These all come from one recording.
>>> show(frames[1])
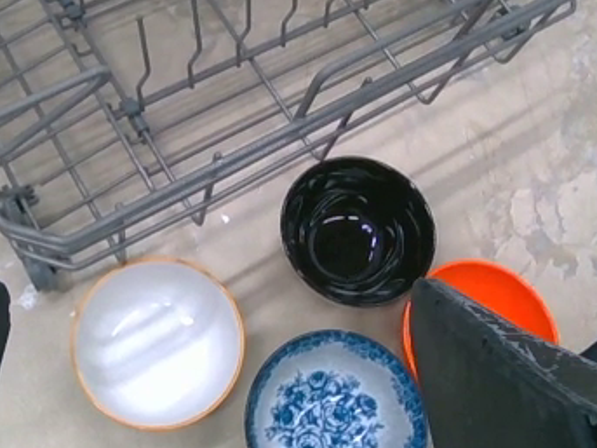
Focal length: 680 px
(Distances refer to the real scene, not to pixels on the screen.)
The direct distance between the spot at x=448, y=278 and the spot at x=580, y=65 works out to 293 mm.
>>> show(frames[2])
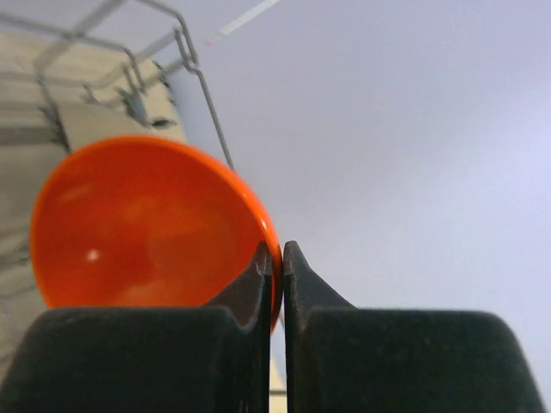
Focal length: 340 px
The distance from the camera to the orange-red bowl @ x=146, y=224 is 175 mm.
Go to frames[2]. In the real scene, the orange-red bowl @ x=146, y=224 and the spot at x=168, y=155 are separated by 50 mm, point to point.
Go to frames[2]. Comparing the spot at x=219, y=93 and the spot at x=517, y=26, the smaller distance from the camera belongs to the spot at x=517, y=26.
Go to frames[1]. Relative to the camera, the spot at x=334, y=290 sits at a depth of 492 mm.
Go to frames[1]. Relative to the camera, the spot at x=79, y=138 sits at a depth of 528 mm.
